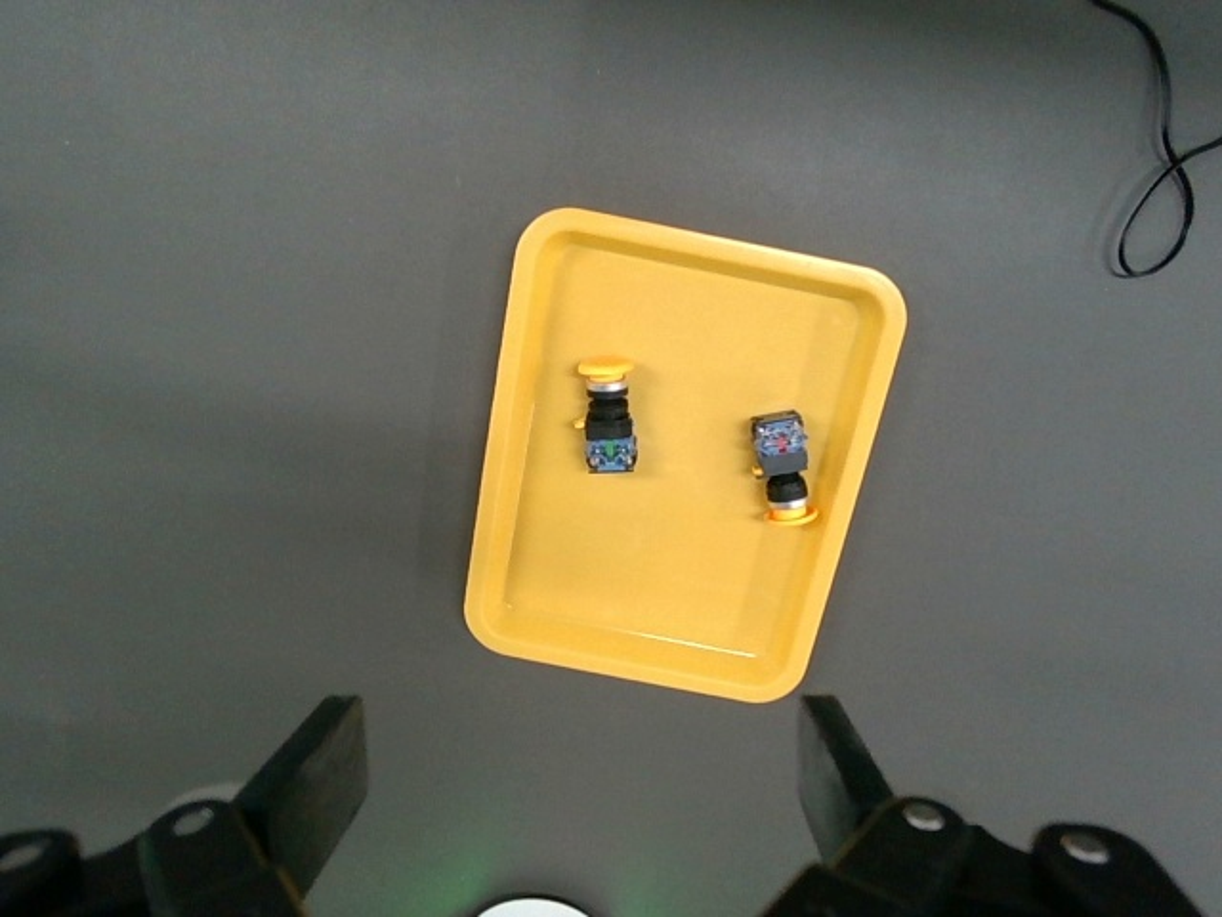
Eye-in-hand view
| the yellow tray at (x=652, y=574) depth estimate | 22.7in |
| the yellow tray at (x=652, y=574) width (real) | 10.3in |
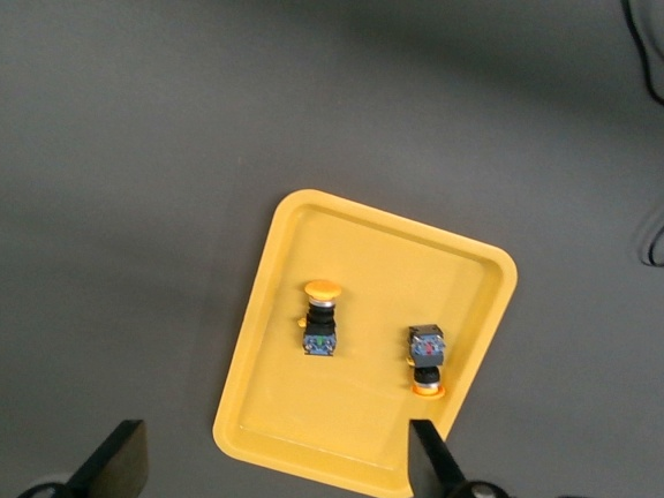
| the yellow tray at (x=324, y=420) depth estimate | 21.7in |
